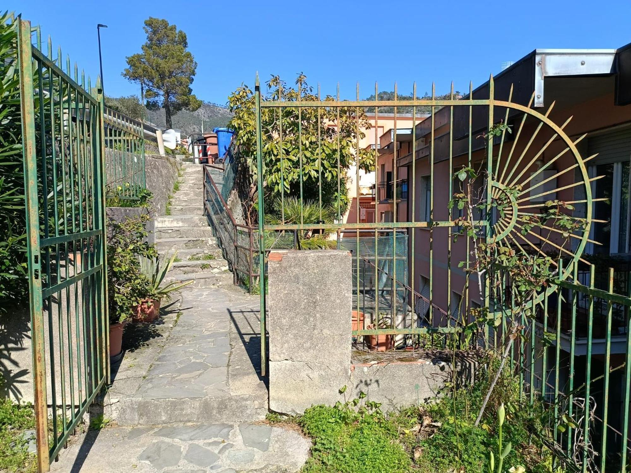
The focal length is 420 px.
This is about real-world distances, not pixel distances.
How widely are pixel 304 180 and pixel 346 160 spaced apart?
0.73 meters

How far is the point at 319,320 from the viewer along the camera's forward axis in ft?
10.7

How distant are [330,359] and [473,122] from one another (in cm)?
449

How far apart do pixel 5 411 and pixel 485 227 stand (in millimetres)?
4170

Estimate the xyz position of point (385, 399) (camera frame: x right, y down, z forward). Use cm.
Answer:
(57, 134, 344)

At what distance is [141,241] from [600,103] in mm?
6463

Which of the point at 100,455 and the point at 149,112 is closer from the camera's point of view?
the point at 100,455

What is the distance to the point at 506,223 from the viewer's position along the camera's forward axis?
3680 millimetres

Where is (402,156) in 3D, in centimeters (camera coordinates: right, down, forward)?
(276, -255, 1323)

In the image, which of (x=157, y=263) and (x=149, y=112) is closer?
(x=157, y=263)

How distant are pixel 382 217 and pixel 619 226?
11.2 metres

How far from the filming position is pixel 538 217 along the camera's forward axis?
326 centimetres

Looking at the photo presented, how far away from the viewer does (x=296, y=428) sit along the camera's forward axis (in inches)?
130

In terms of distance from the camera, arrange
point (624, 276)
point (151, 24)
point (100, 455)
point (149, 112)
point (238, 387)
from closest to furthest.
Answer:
point (100, 455) < point (238, 387) < point (624, 276) < point (151, 24) < point (149, 112)

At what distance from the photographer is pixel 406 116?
60.3ft

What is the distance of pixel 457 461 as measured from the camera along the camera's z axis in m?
2.79

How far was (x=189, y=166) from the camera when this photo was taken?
1533cm

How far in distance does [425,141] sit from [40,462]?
1024 cm

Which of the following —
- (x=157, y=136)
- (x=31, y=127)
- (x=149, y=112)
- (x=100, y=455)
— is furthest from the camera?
(x=149, y=112)

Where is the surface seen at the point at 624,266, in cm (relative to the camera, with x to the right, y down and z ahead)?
(406, 40, 548)

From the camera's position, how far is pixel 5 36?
122 inches

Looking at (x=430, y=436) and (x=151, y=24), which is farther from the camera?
(x=151, y=24)

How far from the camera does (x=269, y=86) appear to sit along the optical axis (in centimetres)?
884
